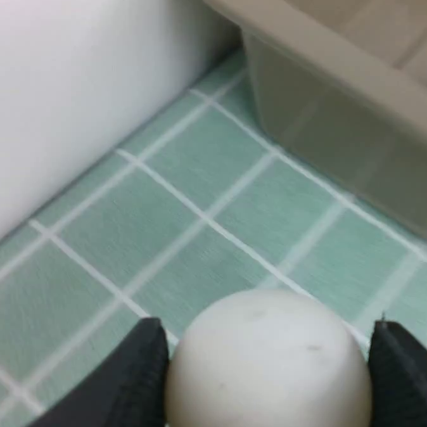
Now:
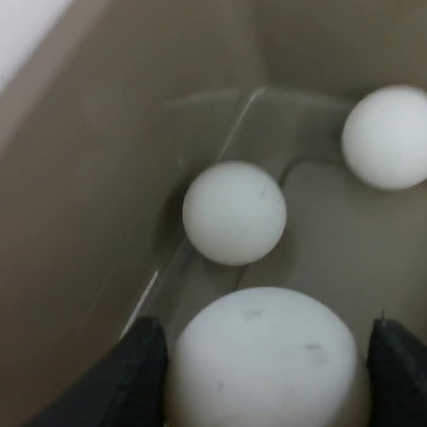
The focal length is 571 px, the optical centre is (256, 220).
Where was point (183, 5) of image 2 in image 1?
out of view
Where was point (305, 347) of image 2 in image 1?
moved
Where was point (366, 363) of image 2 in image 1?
on the gripper
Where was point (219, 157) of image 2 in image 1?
out of view
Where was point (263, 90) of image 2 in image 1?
out of view
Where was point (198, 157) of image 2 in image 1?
out of view
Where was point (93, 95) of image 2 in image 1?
out of view
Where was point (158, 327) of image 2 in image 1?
on the gripper
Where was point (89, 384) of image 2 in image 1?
on the gripper
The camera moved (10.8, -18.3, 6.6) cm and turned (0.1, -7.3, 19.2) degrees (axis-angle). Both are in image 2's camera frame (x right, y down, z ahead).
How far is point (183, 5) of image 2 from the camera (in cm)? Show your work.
Match in image 1: out of view, so can't triangulate
Depth by eye ≈ 23.2 cm
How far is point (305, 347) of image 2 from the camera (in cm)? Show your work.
Match in image 1: it moved, so can't triangulate
Depth by eye ≈ 9.9 cm
